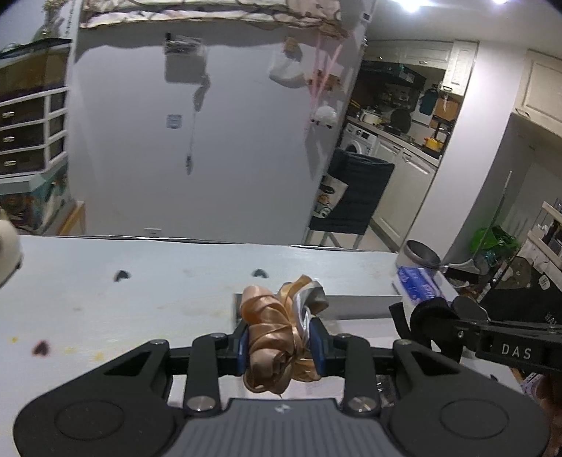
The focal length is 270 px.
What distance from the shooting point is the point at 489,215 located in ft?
5.086

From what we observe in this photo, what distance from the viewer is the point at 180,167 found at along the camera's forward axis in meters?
1.080

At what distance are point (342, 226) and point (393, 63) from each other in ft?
7.089

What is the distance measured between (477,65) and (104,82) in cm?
225.8

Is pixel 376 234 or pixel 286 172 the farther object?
pixel 376 234

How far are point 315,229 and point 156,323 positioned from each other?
3.850 feet

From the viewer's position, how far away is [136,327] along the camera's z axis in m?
0.348

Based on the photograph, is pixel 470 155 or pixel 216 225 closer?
pixel 216 225

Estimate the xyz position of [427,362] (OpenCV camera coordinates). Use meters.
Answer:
(0.050, 0.044, 0.075)

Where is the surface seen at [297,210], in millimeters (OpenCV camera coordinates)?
(82, -86, 1336)

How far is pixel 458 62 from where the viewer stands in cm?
153.3

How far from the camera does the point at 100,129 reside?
0.890m

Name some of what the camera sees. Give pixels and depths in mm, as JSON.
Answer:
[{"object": "dark rounded wad", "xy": [431, 315], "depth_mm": 180}]

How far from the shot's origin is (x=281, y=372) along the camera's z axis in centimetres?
11.8

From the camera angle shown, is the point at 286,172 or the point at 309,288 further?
the point at 286,172

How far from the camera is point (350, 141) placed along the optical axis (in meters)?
3.028

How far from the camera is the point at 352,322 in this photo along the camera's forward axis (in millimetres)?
459

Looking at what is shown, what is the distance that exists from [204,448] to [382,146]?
9.215 ft
